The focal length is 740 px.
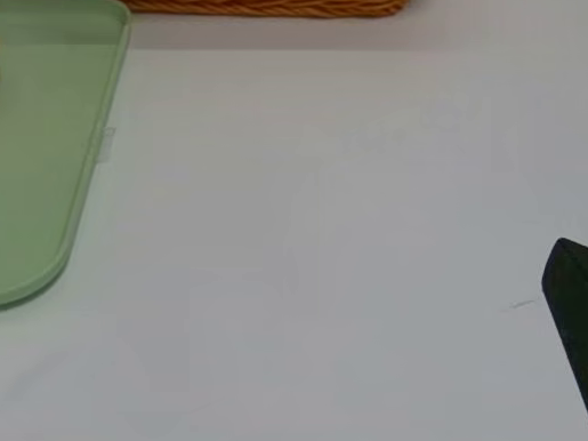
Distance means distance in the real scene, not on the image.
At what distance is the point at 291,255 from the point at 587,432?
0.456 feet

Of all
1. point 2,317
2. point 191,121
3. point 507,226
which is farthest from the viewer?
point 191,121

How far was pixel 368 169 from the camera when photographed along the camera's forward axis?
39.0 cm

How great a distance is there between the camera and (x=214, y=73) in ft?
1.472

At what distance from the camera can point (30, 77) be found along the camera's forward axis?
1.425ft

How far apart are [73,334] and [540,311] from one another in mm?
197

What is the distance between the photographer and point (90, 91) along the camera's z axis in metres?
0.428

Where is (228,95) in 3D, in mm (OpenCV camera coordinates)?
(-39, -71, 433)

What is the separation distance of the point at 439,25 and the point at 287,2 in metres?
0.098

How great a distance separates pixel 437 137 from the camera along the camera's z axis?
1.352 feet

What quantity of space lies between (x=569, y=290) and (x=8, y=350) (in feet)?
0.783

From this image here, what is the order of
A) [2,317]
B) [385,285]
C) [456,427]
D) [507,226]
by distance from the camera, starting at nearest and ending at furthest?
[456,427] < [2,317] < [385,285] < [507,226]

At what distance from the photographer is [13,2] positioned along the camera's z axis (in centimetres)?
48.5

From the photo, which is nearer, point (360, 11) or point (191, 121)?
point (191, 121)

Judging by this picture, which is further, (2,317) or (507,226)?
(507,226)

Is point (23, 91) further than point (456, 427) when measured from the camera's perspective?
Yes

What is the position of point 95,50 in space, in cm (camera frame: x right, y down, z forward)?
(-12.4, -10.5, 45.9)

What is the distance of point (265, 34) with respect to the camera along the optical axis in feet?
1.589

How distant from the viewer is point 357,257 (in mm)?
343

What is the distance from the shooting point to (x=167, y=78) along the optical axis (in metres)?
0.444

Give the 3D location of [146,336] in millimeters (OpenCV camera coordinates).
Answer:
(-61, 48, 301)

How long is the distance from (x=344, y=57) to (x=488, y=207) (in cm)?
14.7

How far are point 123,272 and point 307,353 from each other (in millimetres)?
91
